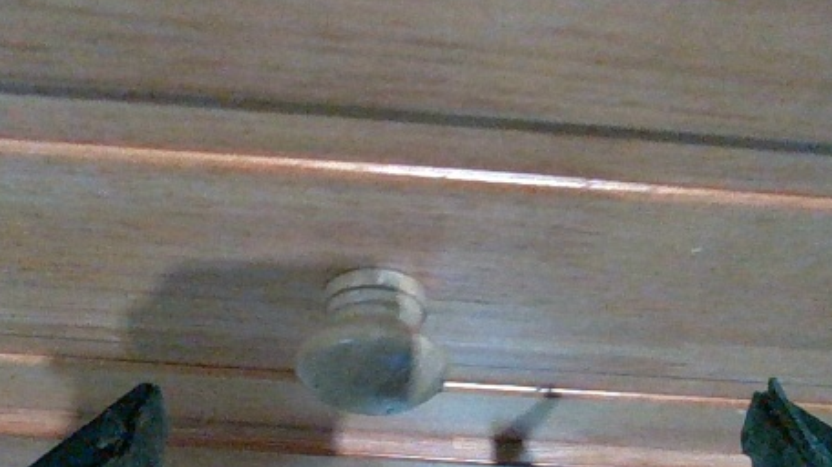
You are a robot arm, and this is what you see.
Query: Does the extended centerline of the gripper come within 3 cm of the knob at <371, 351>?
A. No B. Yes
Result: B. Yes
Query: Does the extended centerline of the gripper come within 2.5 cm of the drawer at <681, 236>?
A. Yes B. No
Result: B. No
